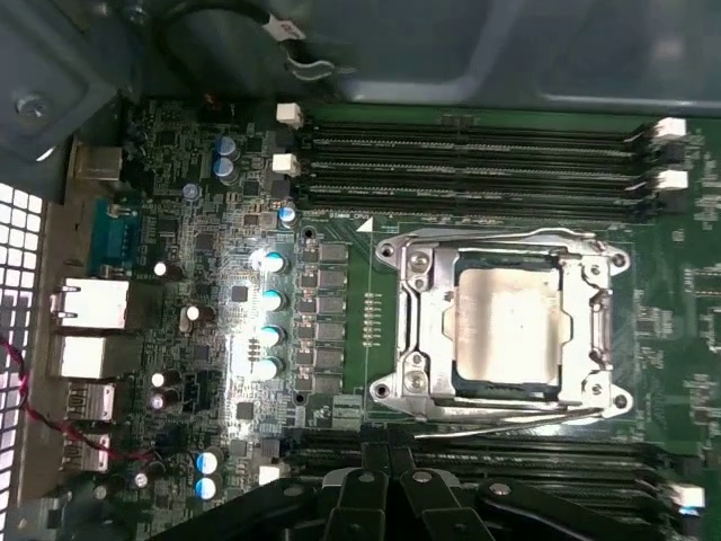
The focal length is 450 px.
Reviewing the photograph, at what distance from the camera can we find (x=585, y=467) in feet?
0.56

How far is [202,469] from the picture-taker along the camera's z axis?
0.17 meters

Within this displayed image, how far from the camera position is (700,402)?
17.7cm

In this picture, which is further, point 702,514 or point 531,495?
point 702,514

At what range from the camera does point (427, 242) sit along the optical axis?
0.599 feet

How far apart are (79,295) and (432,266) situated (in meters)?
0.13

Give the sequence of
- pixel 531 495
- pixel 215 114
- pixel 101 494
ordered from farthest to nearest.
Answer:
pixel 215 114, pixel 101 494, pixel 531 495

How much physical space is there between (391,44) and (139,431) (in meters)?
0.18

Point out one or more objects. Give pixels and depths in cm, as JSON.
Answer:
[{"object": "green motherboard", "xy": [204, 227], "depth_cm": 18.6}, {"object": "cpu", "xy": [507, 325], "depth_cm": 17.3}]

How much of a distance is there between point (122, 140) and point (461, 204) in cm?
14.5

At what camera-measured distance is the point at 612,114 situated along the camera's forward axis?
187mm

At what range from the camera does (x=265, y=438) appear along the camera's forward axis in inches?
6.30

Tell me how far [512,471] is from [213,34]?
0.635 ft

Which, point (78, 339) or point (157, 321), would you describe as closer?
point (78, 339)

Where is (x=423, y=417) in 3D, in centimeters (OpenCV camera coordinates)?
(2.5, 5.6, 17.6)

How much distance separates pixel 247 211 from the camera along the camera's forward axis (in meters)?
0.19

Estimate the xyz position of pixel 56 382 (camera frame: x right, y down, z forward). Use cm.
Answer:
(-10.8, 3.8, 15.7)

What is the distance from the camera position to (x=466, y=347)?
0.17 metres
